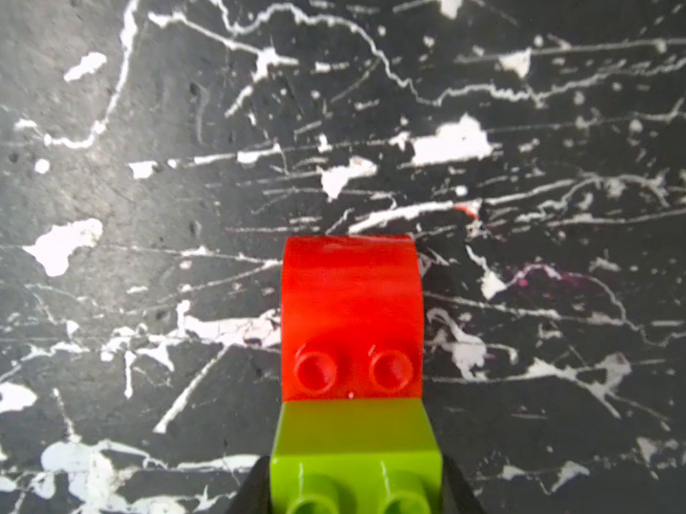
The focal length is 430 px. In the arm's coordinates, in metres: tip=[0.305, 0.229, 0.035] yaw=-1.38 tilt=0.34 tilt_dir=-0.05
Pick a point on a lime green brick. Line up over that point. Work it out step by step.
Lime green brick: at (354, 509)
Where the gripper would land: (358, 480)
Gap right in the picture ≈ -0.003 m
Gap up in the picture ≈ 0.007 m, ignoring height (the point only appears below the landing spot because of the viewpoint)
Picture right, in the arm's axes = (cos(yaw), sin(yaw)) = (cos(-1.38), sin(-1.38)) = (0.190, -0.982)
Picture up, in the arm's axes = (-sin(yaw), cos(yaw)) = (0.982, 0.190)
Move = gap right × picture right + gap up × picture up = -0.003 × (0.190, -0.982) + 0.007 × (0.982, 0.190) = (0.006, 0.004) m
Target = tip + move = (0.305, 0.229) + (0.006, 0.004) = (0.311, 0.233) m
Length of the move = √(0.006² + 0.004²) = 0.007 m
Lined up before the move (within 0.02 m)? 0.007 < 0.02, so yes
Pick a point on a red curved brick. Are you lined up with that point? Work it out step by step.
Red curved brick: at (350, 309)
Where the gripper would land: (358, 480)
Gap right in the picture ≈ -0.002 m
Gap up in the picture ≈ 0.035 m
Picture right, in the arm's axes = (cos(yaw), sin(yaw)) = (cos(-1.38), sin(-1.38)) = (0.190, -0.982)
Picture up, in the arm's axes = (-sin(yaw), cos(yaw)) = (0.982, 0.190)
Move = gap right × picture right + gap up × picture up = -0.002 × (0.190, -0.982) + 0.035 × (0.982, 0.190) = (0.034, 0.009) m
Target = tip + move = (0.305, 0.229) + (0.034, 0.009) = (0.339, 0.238) m
Length of the move = √(0.034² + 0.009²) = 0.035 m
Lined up (within 0.02 m)? 0.035 ≥ 0.02, so no
